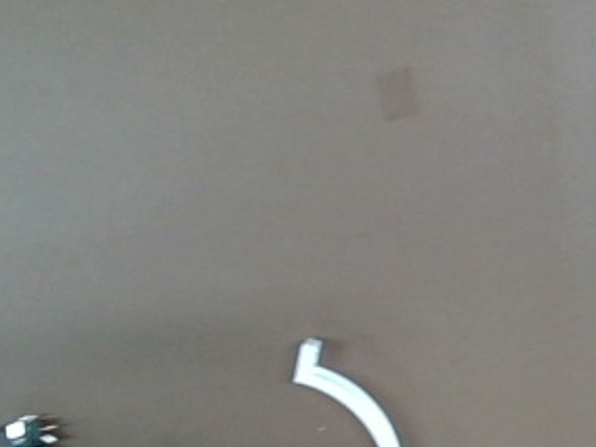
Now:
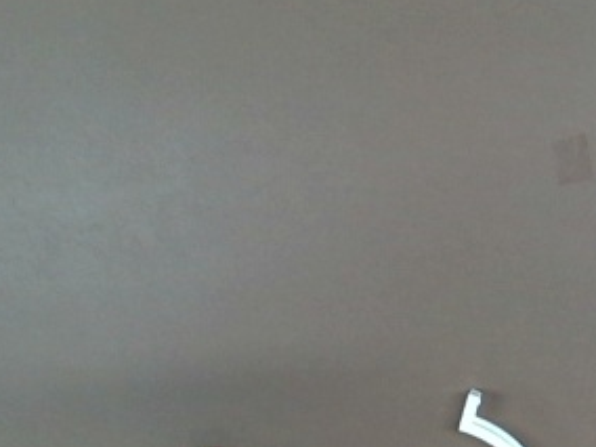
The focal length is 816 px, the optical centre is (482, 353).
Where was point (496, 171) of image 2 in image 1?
[318, 107]
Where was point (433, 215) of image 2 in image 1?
[254, 156]
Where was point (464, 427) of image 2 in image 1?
[301, 378]
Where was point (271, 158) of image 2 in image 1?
[72, 99]
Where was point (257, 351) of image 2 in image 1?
[76, 309]
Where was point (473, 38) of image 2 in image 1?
out of view
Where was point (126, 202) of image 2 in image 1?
out of view
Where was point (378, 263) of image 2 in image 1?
[200, 209]
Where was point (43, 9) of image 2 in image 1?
out of view
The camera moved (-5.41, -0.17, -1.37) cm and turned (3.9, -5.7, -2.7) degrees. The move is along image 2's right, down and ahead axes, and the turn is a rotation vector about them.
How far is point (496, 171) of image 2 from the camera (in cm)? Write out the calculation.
Same point in image 1: (318, 107)
Lens distortion: small
With the camera's turn undone = (318, 107) rotated by (-3.9, 5.7, 2.7) degrees = (413, 164)
Parallax in x = 413 - 496 = -83 px
Pixels from centre = 413 - 482 = -69 px
Depth = (focal length * move right - pixels from centre * move ahead) / parallax = (816 * (-5.41) - (-69) * (-1.37)) / (-83) = (-4414.56 - 94.53) / (-83) = -4509.09 / (-83) = 54.3 cm
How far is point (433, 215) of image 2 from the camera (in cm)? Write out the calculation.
Same point in image 1: (254, 156)
Lens distortion: small
With the camera's turn undone = (254, 156) rotated by (-3.9, 5.7, 2.7) degrees = (350, 209)
Parallax in x = 350 - 433 = -83 px
Pixels from centre = 350 - 482 = -132 px
Depth = (focal length * move right - pixels from centre * move ahead) / parallax = (816 * (-5.41) - (-132) * (-1.37)) / (-83) = (-4414.56 - 180.84) / (-83) = -4595.4 / (-83) = 55.4 cm
